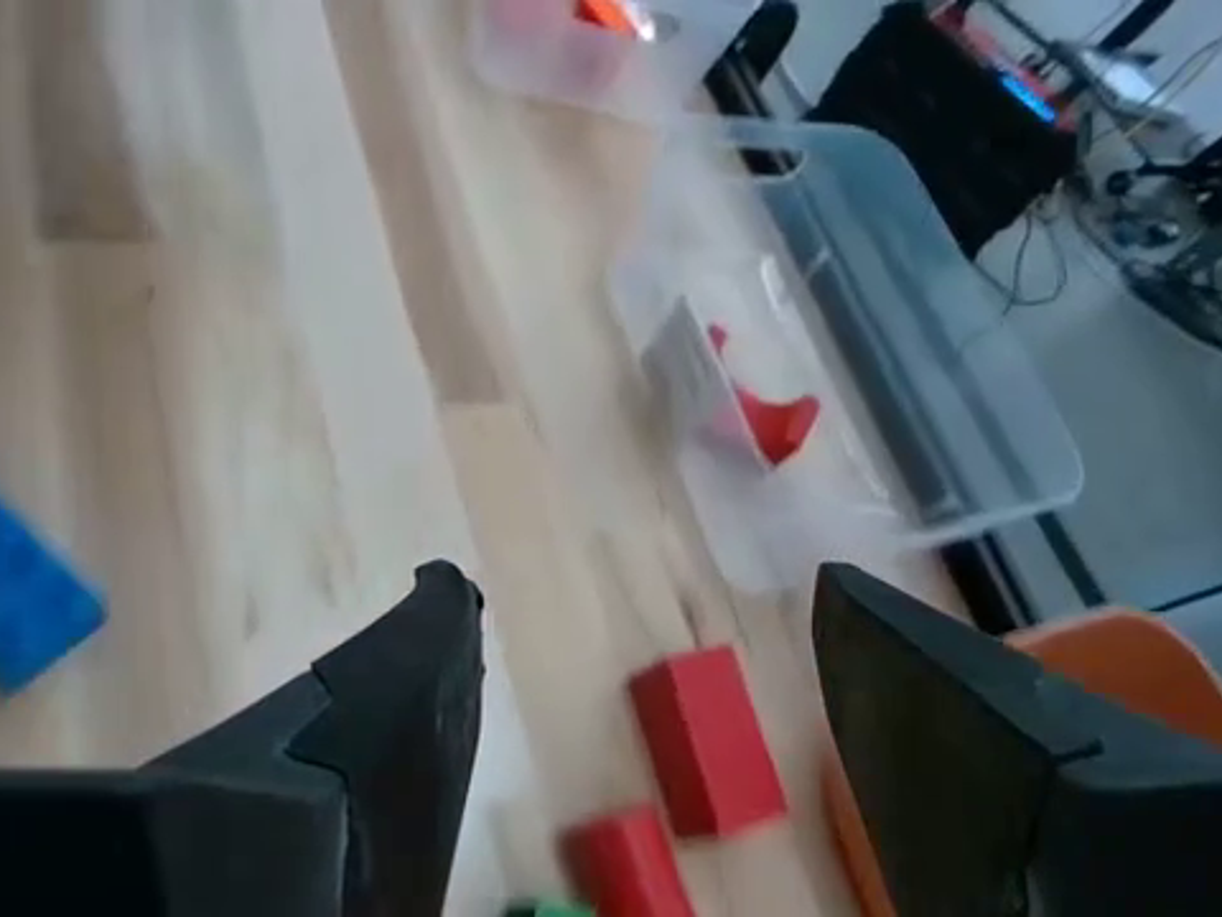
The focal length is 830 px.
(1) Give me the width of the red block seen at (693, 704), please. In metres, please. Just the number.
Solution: 0.038
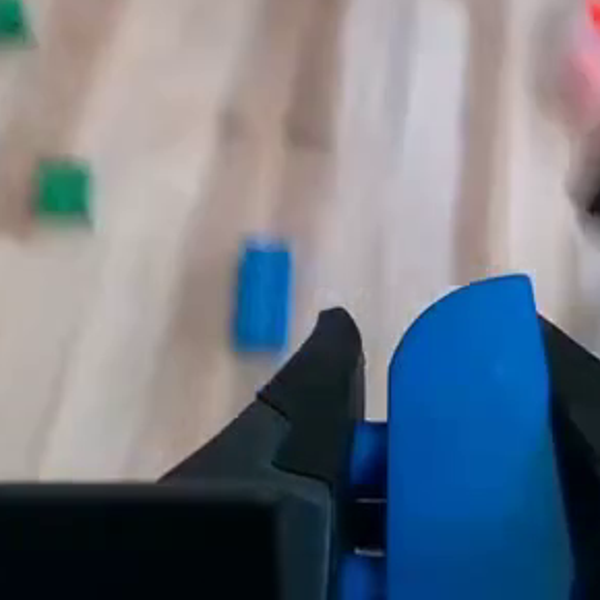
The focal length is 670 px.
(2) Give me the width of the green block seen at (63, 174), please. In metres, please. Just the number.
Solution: 0.031
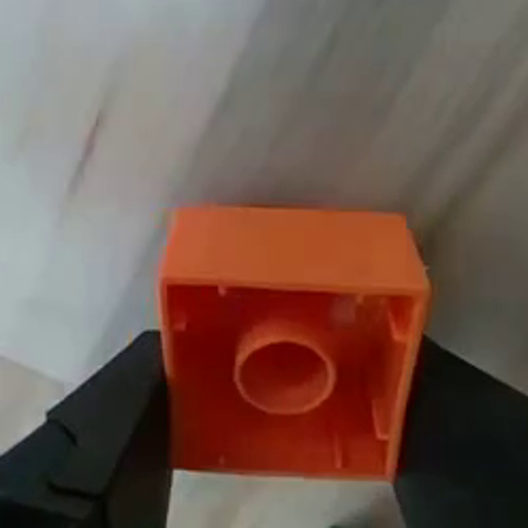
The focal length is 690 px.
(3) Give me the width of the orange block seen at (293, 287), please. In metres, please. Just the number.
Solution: 0.030
